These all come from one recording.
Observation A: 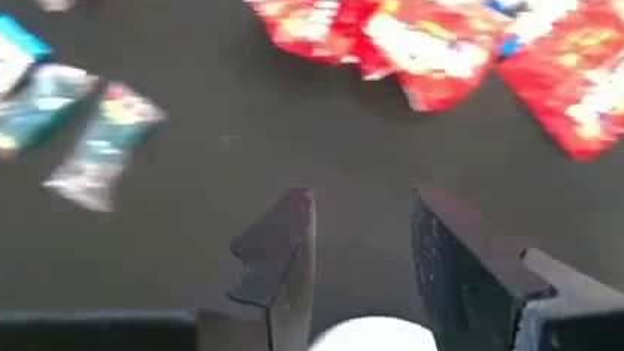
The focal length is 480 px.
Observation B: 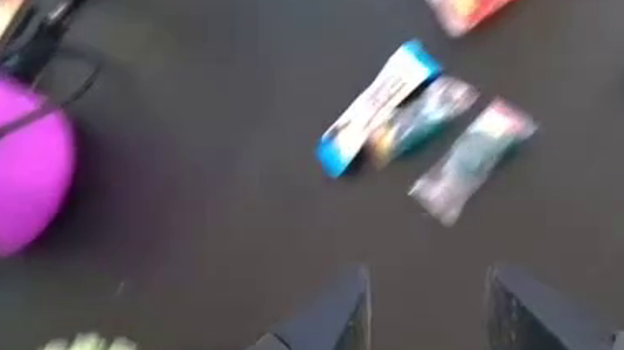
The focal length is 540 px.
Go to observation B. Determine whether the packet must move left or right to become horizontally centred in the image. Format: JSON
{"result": "left"}
